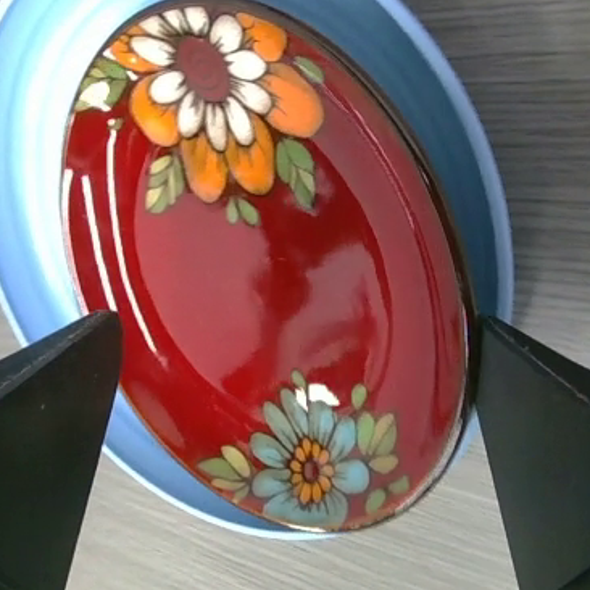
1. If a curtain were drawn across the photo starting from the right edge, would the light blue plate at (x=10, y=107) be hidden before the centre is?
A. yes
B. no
B
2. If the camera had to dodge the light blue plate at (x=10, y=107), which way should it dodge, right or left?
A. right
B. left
A
